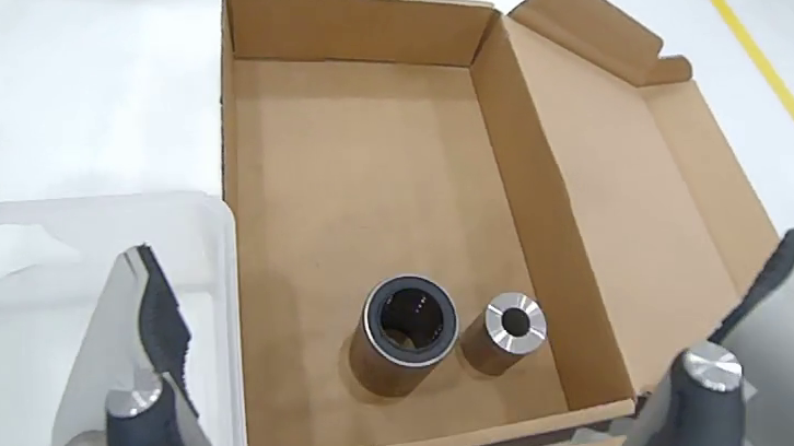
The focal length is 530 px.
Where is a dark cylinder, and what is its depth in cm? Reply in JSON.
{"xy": [408, 328], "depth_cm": 30.6}
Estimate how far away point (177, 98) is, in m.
0.389
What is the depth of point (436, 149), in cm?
42.1
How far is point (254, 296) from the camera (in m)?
0.327
